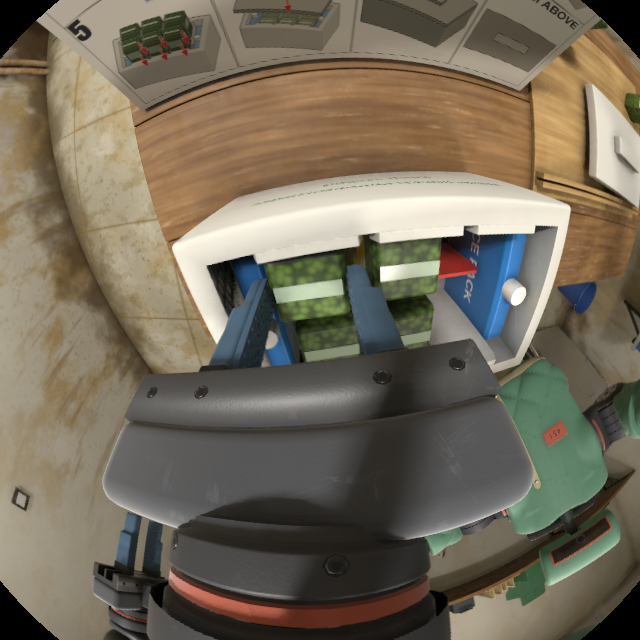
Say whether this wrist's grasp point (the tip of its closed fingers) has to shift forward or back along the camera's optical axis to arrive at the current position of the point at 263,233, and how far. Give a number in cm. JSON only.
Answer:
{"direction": "back", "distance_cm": 4.4}

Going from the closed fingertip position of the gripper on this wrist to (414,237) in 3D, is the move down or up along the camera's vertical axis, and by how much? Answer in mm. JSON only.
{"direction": "up", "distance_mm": 20}

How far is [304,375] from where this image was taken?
0.064 metres

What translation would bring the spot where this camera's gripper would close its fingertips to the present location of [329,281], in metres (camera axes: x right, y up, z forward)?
(0.012, 0.001, -0.012)

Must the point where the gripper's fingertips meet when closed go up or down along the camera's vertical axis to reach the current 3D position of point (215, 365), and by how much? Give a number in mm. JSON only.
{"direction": "down", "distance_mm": 38}

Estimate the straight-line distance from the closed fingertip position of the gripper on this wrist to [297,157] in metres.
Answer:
0.145

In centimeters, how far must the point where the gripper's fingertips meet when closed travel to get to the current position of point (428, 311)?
8.8

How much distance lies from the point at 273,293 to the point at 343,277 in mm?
42

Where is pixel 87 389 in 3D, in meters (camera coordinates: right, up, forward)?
(-1.265, -0.378, 0.894)

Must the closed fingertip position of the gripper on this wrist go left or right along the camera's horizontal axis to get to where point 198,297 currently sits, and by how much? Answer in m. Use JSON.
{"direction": "left", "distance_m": 0.060}

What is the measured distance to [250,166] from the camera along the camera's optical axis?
0.668 feet

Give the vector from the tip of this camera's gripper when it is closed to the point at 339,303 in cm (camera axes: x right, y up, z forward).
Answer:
(1.8, -1.1, -0.2)

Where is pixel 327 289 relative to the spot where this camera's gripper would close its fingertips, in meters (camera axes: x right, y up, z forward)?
(0.011, -0.004, -0.009)

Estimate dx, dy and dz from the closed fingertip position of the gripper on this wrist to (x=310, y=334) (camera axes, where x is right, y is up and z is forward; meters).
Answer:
(0.000, -0.031, 0.020)

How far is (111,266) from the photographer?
103.0cm

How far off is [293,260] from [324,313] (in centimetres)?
3.9

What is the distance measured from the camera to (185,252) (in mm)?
109

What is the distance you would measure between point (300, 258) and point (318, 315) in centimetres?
3.9

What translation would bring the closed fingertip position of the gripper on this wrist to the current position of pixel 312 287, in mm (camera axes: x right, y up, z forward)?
(2, -3, -10)

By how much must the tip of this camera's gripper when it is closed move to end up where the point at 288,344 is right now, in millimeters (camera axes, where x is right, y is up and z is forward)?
(-17, -40, 37)
